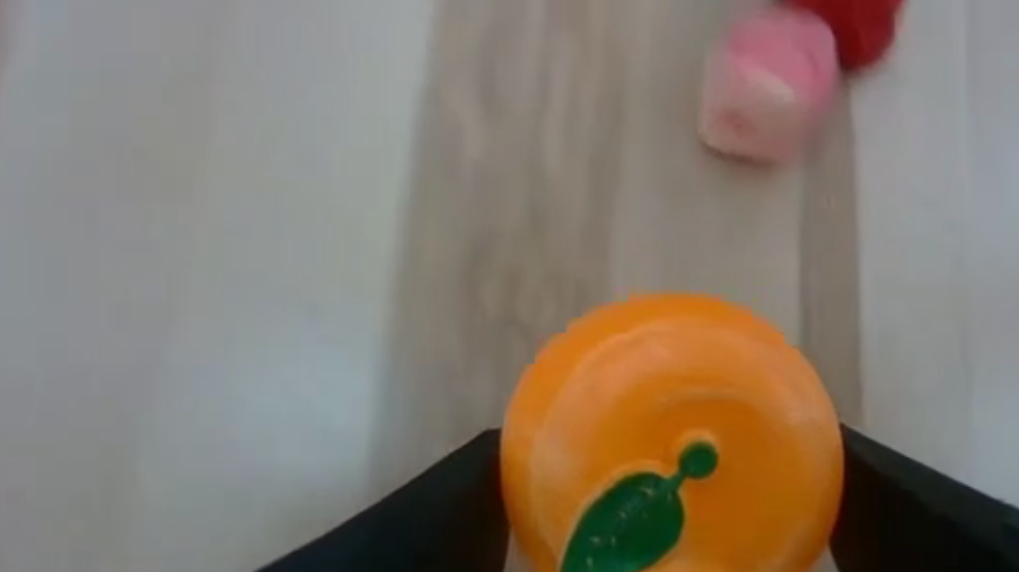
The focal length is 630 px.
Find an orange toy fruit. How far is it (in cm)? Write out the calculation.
Pixel: (669, 467)
Opposite edges: (502, 467), (841, 467)
Apparent size = 841 - 502 = 339 px
True size ≈ 4.7 cm
Distance from the camera = focal length · true size / apparent size = 630 · 4.7 / 339 = 8.7 cm
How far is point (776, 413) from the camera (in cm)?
8.5
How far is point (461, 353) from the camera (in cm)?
13.5
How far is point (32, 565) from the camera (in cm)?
11.9
